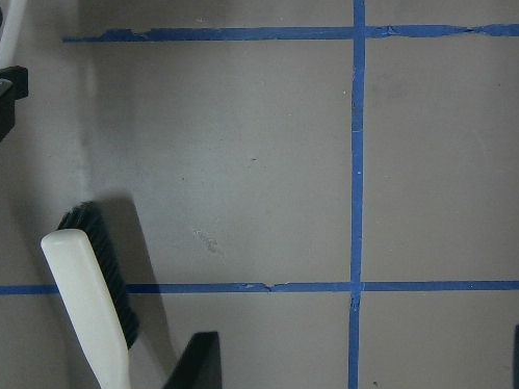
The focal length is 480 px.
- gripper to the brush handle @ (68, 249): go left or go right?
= left
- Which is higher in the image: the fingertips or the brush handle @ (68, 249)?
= the brush handle @ (68, 249)
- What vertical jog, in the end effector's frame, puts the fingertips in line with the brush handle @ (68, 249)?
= 3.7 cm down
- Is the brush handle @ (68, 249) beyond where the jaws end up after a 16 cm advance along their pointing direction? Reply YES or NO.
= YES
